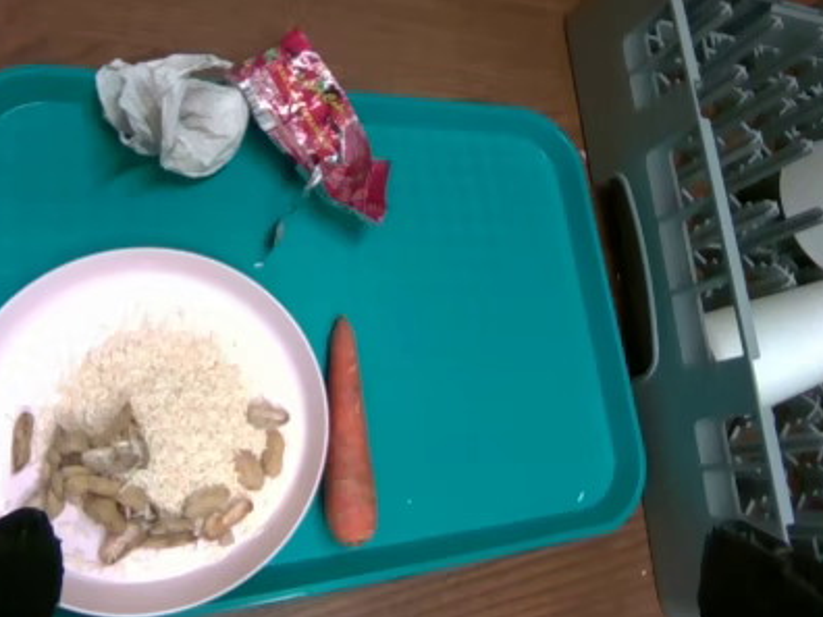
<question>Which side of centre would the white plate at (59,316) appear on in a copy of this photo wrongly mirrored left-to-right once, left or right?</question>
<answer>Right</answer>
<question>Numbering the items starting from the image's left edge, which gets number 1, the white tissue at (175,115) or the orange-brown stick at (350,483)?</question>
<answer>The white tissue</answer>
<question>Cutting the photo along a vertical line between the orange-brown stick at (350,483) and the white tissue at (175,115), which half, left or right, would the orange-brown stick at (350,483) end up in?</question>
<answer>Right</answer>
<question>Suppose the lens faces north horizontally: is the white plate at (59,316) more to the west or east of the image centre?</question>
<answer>West</answer>
